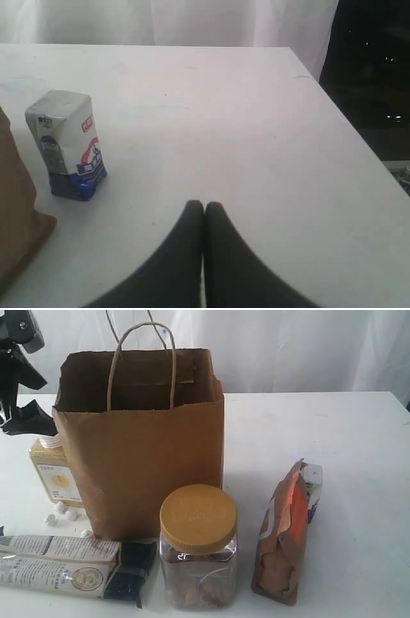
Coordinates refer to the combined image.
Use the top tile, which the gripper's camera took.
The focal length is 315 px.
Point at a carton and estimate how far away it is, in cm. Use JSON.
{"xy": [67, 144], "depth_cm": 29.8}
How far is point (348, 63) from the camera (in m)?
2.014
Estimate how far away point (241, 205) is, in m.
0.342
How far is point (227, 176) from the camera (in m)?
0.379
